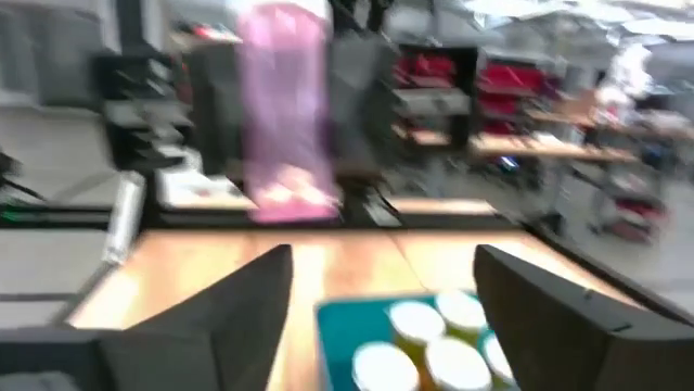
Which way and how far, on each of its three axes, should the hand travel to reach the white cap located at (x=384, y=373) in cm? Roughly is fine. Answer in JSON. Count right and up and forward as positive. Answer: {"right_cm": 2, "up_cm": -15, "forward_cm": 9}
